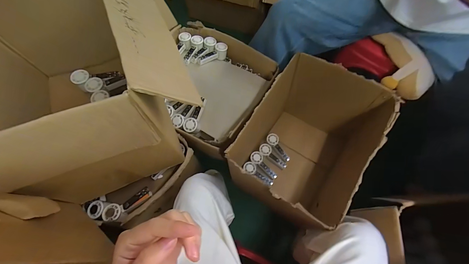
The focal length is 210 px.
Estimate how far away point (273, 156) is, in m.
0.998
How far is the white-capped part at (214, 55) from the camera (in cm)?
97.5
